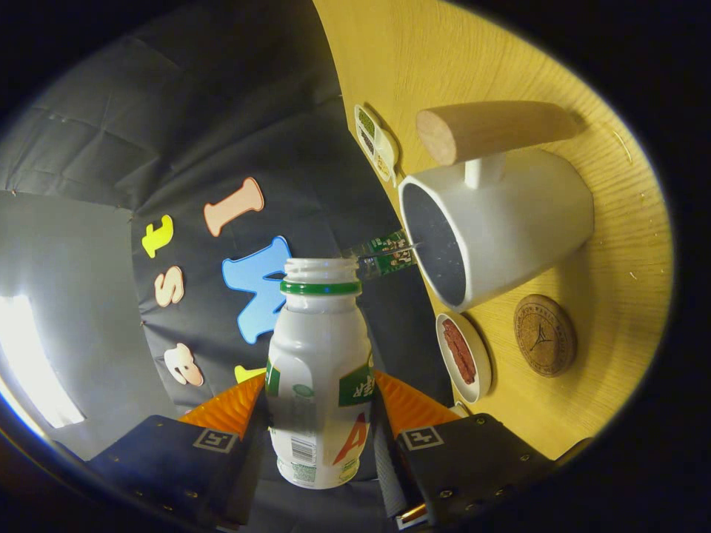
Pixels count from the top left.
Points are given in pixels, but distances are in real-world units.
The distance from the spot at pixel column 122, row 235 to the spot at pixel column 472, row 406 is 187.9cm.
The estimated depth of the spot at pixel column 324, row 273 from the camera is 9.8cm.
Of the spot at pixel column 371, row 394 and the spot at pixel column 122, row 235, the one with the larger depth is the spot at pixel column 122, row 235.
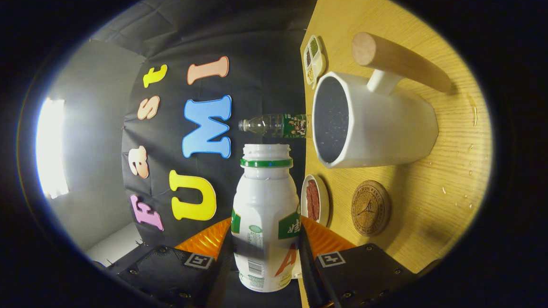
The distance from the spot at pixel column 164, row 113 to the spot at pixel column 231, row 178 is 62.4cm.
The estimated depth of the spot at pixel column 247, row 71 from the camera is 74.2cm.
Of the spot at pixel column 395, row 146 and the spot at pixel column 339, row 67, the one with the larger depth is the spot at pixel column 339, row 67.
